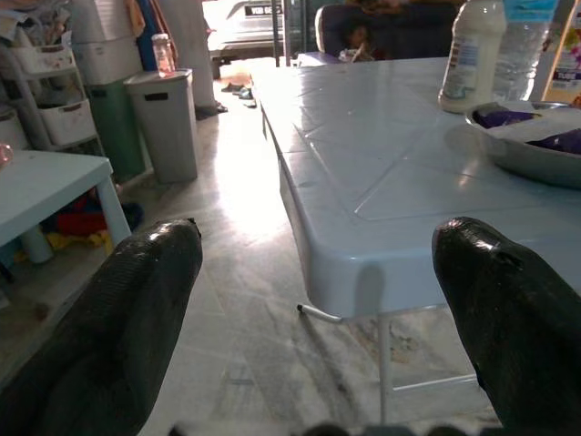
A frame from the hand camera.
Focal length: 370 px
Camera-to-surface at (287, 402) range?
88.7 cm.
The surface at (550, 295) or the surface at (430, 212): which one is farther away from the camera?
The surface at (430, 212).
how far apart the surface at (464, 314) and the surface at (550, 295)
2.4 cm.
